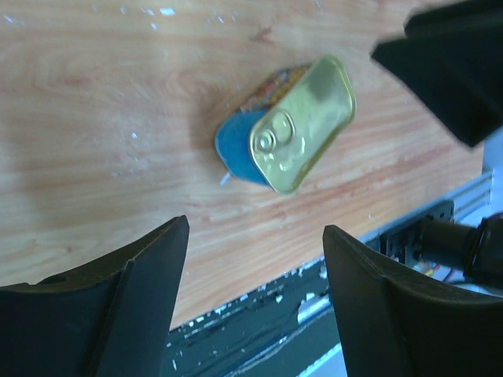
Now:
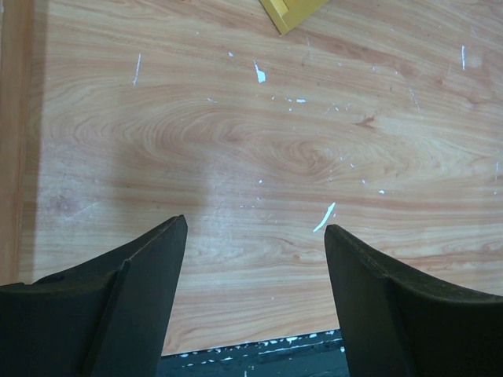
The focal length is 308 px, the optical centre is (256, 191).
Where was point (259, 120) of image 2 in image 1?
[109, 47]
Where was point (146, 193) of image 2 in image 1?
out of view
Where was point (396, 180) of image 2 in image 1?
hidden
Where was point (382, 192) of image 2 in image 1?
hidden
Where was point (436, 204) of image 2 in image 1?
[352, 124]
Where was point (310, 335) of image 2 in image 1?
[240, 299]
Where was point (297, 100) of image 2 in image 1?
[161, 12]
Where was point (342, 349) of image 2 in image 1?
[278, 300]
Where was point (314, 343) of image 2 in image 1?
[247, 304]
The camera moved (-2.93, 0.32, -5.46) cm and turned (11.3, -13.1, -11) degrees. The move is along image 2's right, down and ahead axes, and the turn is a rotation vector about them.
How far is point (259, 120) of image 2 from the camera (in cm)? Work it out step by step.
Same point in image 1: (109, 47)
Lens distortion: small
Without the rotation = (109, 47) rotated by (-11.3, 13.1, 11) degrees = (215, 107)
Parallax in x = 215 - 259 = -44 px
Pixels from centre = 215 - 256 = -41 px
Depth = (focal length · move right - pixels from centre · move ahead) / parallax = (308 · (-2.93) - (-41) · (-5.46)) / (-44) = (-902.44 - 223.86) / (-44) = -1126.3 / (-44) = 25.6 cm
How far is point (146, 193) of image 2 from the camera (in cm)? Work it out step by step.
Same point in image 1: out of view, so can't triangulate
Estimated depth ≈ 22.1 cm
